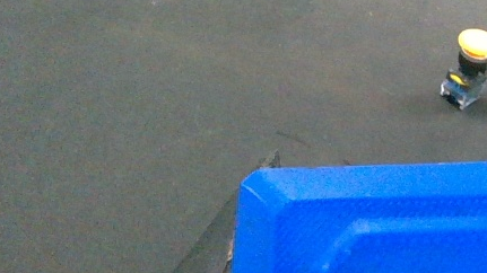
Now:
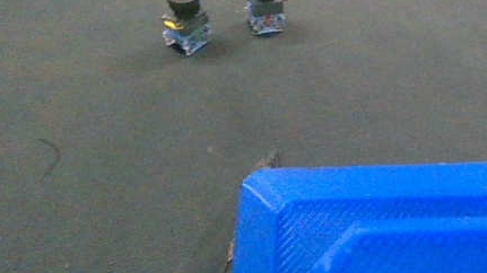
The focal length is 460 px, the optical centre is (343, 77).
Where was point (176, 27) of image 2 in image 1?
[462, 83]
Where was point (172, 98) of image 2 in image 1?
[451, 149]
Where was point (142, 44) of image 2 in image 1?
[418, 89]
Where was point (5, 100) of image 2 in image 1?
[313, 119]
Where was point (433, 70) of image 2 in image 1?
out of view
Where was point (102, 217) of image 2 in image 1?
hidden
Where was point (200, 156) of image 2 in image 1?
hidden
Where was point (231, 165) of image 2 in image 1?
out of view
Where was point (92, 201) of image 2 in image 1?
hidden
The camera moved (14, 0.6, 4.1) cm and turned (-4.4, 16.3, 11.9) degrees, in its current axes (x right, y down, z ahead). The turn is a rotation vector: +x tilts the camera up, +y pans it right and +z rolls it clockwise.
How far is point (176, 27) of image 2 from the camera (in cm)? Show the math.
Match in image 1: (462, 83)
Lens distortion: small
Without the rotation = (462, 83) rotated by (4.4, -16.3, -11.9) degrees = (325, 37)
Parallax in x = 325 - 176 = 149 px
Pixels from centre = 325 - 343 = -18 px
Depth = (focal length * move right - pixels from centre * move ahead) / parallax = (460 * 14 - (-18) * 4.1) / 149 = (6440 - (-73.8)) / 149 = 6513.8 / 149 = 43.7 cm
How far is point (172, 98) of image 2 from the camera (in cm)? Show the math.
Match in image 1: (451, 149)
Lens distortion: small
Without the rotation = (451, 149) rotated by (4.4, -16.3, -11.9) degrees = (327, 102)
Parallax in x = 327 - 172 = 155 px
Pixels from centre = 327 - 343 = -16 px
Depth = (focal length * move right - pixels from centre * move ahead) / parallax = (460 * 14 - (-16) * 4.1) / 155 = (6440 - (-65.6)) / 155 = 6505.6 / 155 = 42.0 cm
